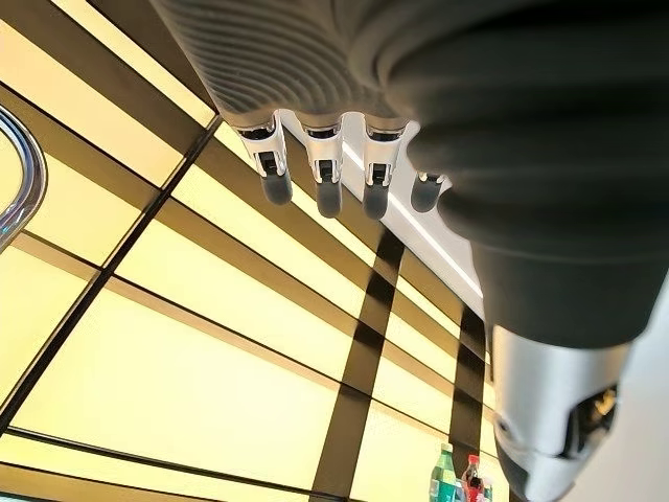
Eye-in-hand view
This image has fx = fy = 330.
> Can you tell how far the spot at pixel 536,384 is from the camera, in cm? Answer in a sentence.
The spot at pixel 536,384 has a depth from the camera of 8.3 cm.
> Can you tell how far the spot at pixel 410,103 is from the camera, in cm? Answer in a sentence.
The spot at pixel 410,103 has a depth from the camera of 6.1 cm.
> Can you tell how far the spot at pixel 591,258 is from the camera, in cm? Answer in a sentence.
The spot at pixel 591,258 has a depth from the camera of 5.8 cm.
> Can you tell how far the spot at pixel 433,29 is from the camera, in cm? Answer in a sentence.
The spot at pixel 433,29 has a depth from the camera of 4.8 cm.
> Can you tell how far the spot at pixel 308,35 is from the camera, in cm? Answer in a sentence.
The spot at pixel 308,35 has a depth from the camera of 6.4 cm.
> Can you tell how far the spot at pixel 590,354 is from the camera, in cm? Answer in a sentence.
The spot at pixel 590,354 has a depth from the camera of 7.2 cm.
